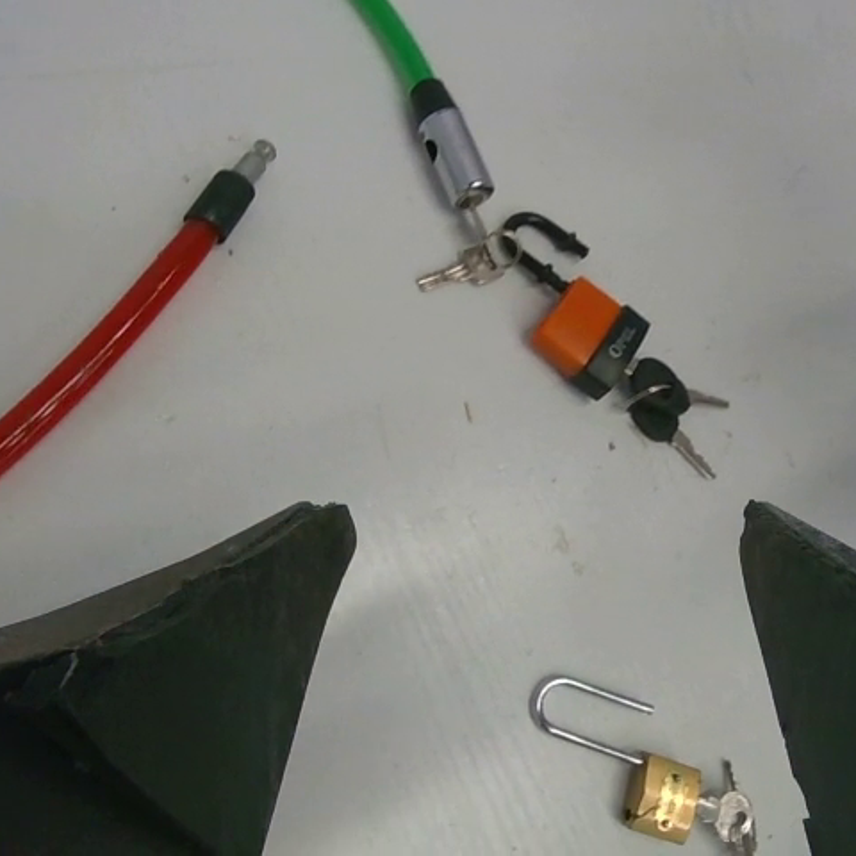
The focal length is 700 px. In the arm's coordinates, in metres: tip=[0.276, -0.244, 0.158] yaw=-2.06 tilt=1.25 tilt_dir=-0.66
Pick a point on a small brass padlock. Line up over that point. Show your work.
Small brass padlock: pixel (666, 801)
Going straight down, the gripper lands at: (376, 586)
Error right in the picture ~ 0.123 m
Error up in the picture ~ -0.080 m
Picture right, in the arm's axes = (cos(yaw), sin(yaw)) = (cos(-2.06), sin(-2.06)) = (-0.470, -0.883)
Picture up, in the arm's axes = (-sin(yaw), cos(yaw)) = (0.883, -0.470)
Move = error right * picture right + error up * picture up = 0.123 * (-0.470, -0.883) + (-0.080) * (0.883, -0.470) = (-0.128, -0.071) m
Target = tip + move = (0.276, -0.244) + (-0.128, -0.071) = (0.148, -0.315) m
Length of the move = sqrt((-0.128)**2 + (-0.071)**2) = 0.146 m
Lined up before moving (within 0.02 m)? 0.146 >= 0.02, so no
